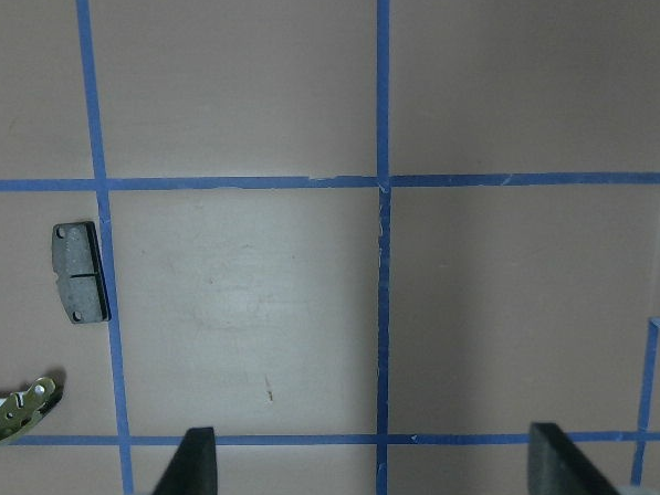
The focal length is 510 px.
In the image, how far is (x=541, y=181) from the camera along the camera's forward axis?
0.431m

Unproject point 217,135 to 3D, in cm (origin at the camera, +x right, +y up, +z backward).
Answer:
(-9.4, 9.3, -42.6)

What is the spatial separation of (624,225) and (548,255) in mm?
68

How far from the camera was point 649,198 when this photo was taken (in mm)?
433

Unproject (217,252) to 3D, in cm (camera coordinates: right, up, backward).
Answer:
(-9.8, -0.4, -44.5)

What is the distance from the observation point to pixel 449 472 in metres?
0.484

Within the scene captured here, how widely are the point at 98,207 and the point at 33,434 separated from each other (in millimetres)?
230

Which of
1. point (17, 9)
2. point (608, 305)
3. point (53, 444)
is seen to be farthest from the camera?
point (53, 444)

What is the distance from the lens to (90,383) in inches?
18.47

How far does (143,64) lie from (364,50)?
0.180 meters

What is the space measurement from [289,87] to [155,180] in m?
0.137

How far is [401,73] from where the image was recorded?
415 mm

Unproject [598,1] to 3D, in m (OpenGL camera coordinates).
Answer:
(0.213, 0.195, -0.404)

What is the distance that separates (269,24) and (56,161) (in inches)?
8.32

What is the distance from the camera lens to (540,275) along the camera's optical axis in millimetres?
447

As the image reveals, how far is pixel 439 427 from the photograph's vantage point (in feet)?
1.558

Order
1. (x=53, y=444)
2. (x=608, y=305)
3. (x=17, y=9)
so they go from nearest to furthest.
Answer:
(x=17, y=9), (x=608, y=305), (x=53, y=444)

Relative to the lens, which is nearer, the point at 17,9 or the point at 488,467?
the point at 17,9

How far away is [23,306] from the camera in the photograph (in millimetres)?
455

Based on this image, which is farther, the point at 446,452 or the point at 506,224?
the point at 446,452

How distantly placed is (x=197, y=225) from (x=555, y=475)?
365 mm

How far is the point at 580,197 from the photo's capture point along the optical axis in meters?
0.434

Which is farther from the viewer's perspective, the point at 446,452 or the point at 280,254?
the point at 446,452
